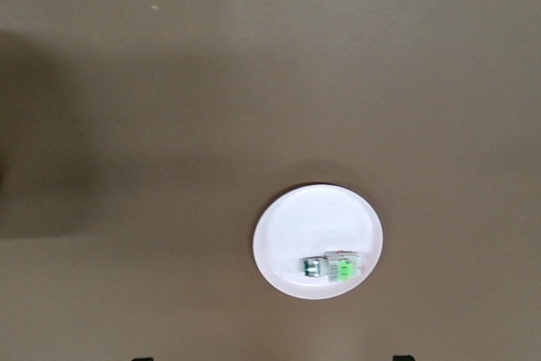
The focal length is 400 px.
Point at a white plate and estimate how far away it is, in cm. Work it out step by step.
Location: (317, 220)
Opposite edges: (253, 241), (382, 241)
Size in the image = 382 − 253 = 129 px
True size ≈ 18.7 cm
Depth = focal length × true size / size in the image = 400 × 18.7 / 129 = 58.0 cm
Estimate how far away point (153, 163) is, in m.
0.525
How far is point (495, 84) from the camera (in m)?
0.517
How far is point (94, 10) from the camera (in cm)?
44.7
